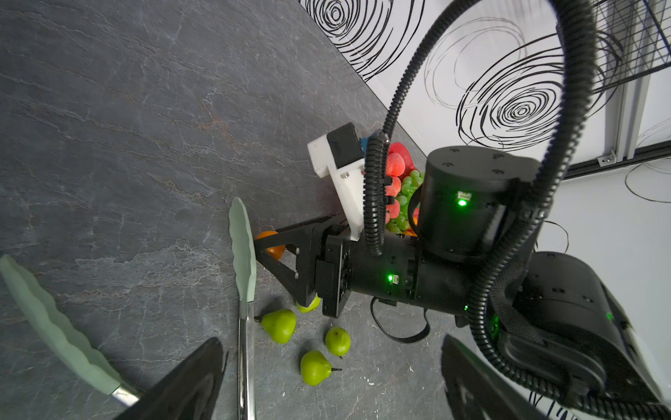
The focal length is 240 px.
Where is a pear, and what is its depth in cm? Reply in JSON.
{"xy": [278, 322], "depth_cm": 23.6}
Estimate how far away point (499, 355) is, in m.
0.15
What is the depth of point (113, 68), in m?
0.20
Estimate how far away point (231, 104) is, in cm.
27.1
